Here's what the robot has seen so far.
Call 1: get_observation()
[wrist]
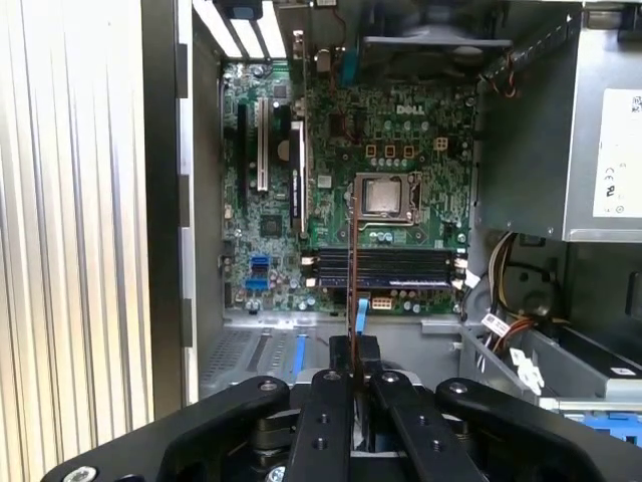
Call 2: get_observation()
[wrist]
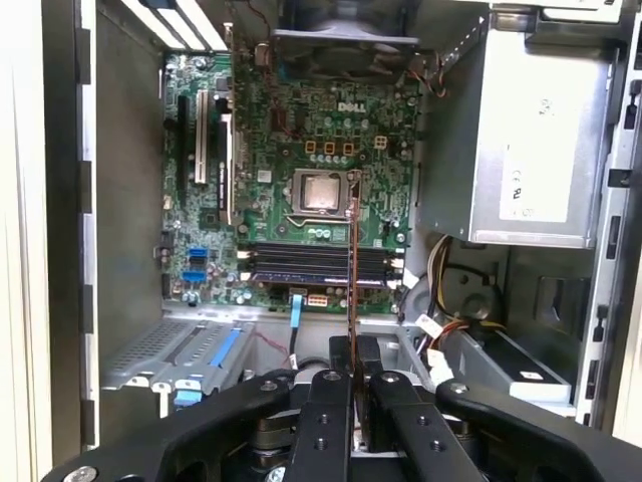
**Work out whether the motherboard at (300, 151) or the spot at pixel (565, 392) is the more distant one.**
The motherboard at (300, 151) is the more distant one.

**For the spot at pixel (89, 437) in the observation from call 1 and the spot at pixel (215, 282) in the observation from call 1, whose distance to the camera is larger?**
The farther one is the spot at pixel (89, 437) in the observation from call 1.

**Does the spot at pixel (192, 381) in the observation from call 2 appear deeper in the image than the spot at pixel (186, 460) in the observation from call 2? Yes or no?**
yes

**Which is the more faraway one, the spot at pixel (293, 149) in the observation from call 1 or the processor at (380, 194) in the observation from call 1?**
It would be the processor at (380, 194) in the observation from call 1.

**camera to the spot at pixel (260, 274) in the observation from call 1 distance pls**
15.7 inches or so.

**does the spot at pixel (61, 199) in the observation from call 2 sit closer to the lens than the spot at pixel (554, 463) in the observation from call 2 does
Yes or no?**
no

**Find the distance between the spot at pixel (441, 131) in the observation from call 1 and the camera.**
Roughly 15.1 inches from the viewpoint.

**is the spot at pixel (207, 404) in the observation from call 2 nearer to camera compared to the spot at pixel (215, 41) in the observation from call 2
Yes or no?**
yes

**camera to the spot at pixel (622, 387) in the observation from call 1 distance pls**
About 10.3 inches.

